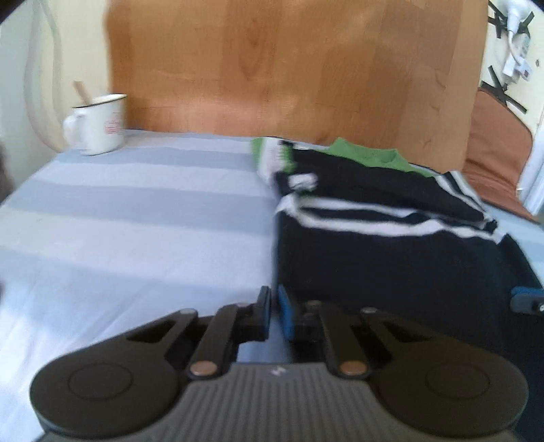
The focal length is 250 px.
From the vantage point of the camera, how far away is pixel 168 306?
0.14m

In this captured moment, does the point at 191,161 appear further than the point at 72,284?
Yes

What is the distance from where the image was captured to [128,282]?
14.8 centimetres

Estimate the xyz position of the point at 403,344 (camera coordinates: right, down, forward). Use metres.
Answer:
(0.037, 0.033, 0.062)

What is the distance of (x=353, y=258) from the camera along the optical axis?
0.570 feet

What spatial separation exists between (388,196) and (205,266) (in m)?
0.18

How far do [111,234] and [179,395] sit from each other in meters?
0.18

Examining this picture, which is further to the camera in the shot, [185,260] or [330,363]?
[185,260]

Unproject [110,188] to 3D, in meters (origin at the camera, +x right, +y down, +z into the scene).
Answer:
(-0.178, -0.046, 0.224)

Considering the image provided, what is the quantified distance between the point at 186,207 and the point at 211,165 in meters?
0.09

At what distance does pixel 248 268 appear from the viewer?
0.580ft

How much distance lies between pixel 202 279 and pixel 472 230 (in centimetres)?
29.2

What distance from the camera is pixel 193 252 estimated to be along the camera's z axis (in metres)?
0.18

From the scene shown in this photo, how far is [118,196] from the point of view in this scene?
0.22m

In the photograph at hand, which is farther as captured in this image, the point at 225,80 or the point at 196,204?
the point at 225,80

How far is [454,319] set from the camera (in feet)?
0.46

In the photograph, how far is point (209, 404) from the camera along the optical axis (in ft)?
0.14

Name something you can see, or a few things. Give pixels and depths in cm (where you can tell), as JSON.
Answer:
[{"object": "brown cushion", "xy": [496, 153]}, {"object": "wooden headboard", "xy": [289, 68], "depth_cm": 36.5}, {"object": "striped blue sheet", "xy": [136, 221], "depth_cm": 19.4}, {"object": "white enamel mug", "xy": [102, 124], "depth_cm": 28.0}, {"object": "small navy sweater", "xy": [391, 258], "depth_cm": 18.0}]
